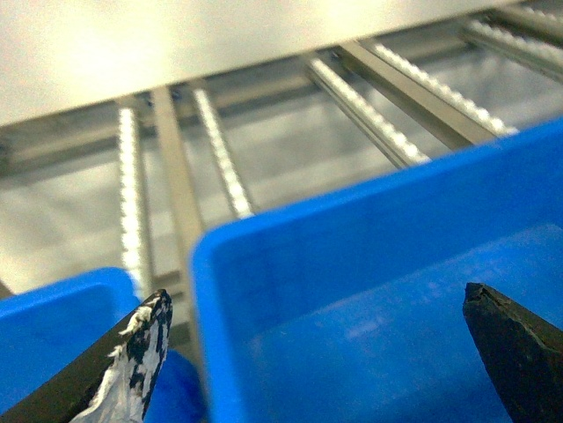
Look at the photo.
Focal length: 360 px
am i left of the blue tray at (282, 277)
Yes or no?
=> no
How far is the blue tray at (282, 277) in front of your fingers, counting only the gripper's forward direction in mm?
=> about 169mm
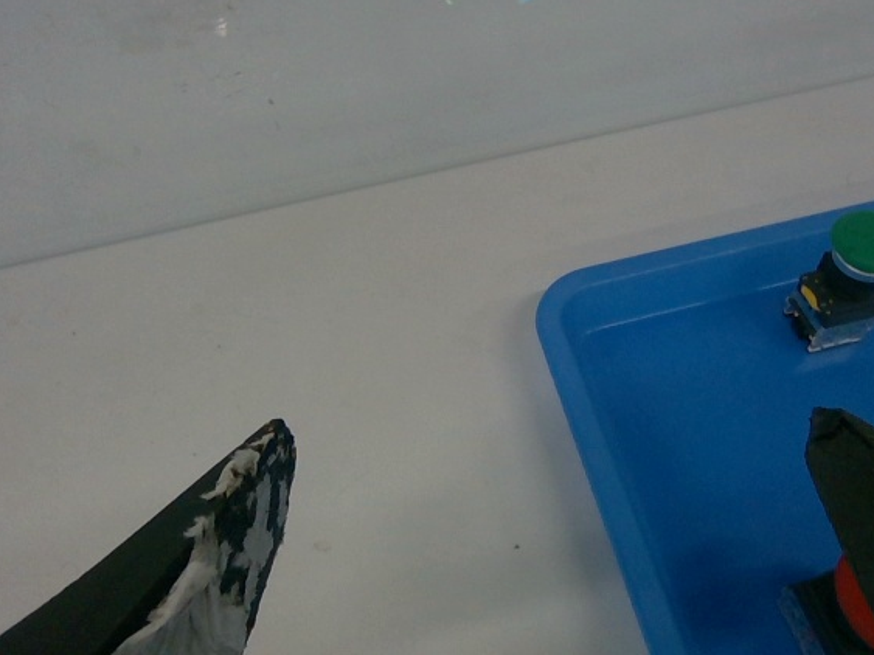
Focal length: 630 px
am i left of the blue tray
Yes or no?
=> yes
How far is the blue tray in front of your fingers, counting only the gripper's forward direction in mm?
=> about 189mm
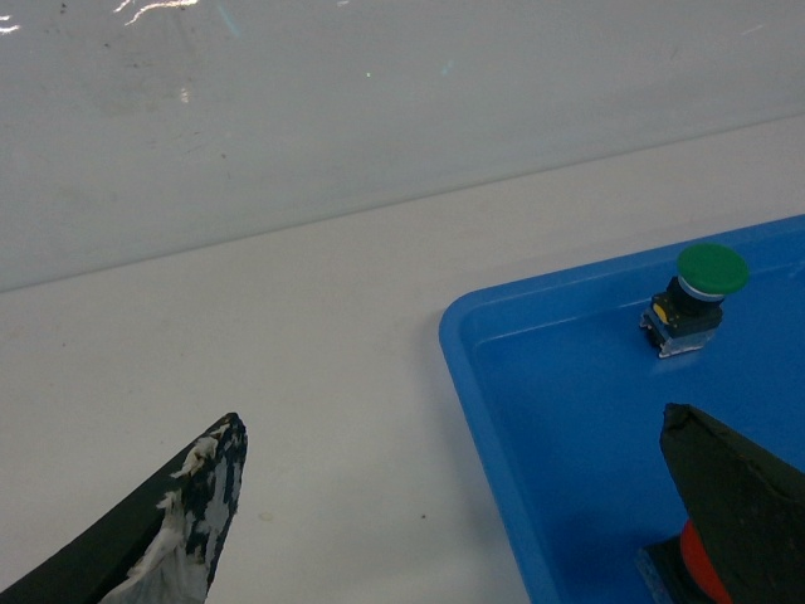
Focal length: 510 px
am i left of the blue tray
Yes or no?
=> yes
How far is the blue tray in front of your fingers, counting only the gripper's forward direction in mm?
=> about 187mm
